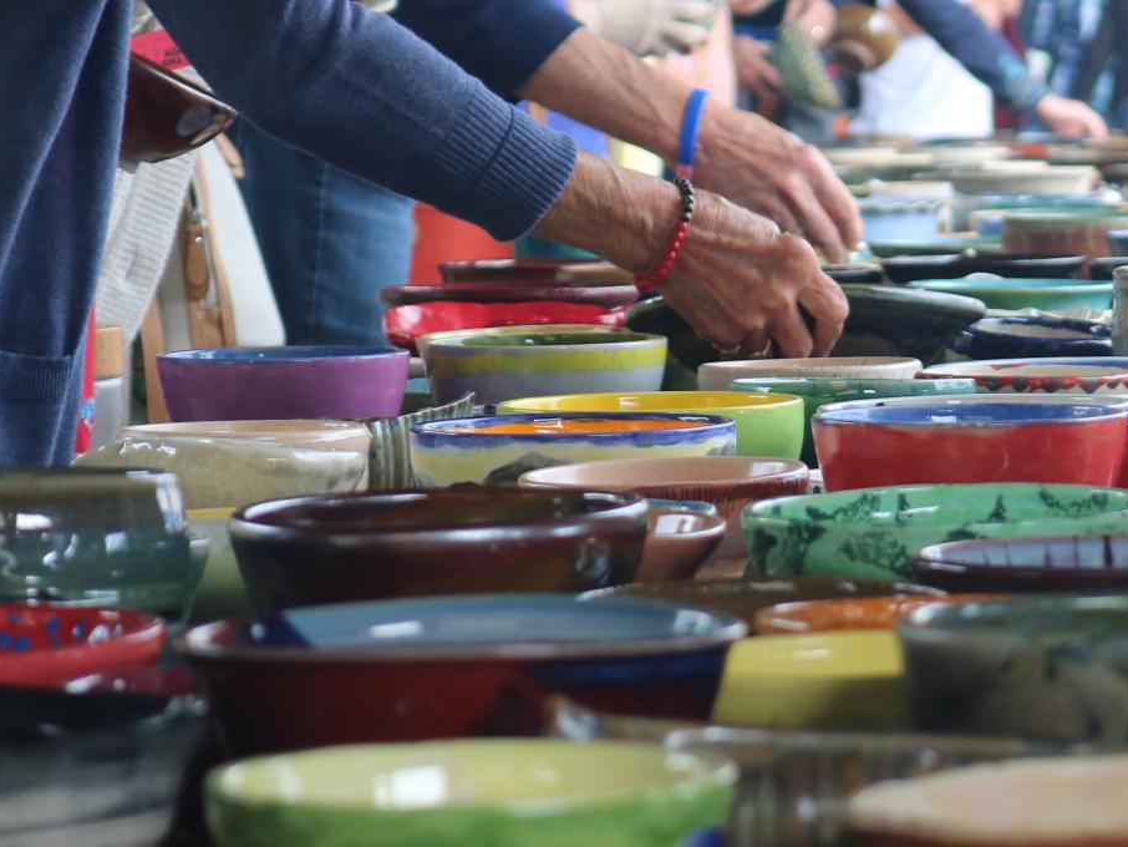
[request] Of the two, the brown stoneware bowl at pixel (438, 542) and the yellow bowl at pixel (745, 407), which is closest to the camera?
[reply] brown stoneware bowl
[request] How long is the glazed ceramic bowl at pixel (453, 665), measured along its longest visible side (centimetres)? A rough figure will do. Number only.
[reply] 16
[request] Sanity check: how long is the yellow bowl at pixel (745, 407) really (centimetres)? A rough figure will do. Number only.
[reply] 15
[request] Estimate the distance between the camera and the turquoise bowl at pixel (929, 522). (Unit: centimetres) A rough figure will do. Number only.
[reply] 144
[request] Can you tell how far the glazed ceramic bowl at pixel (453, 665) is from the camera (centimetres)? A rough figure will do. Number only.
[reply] 109
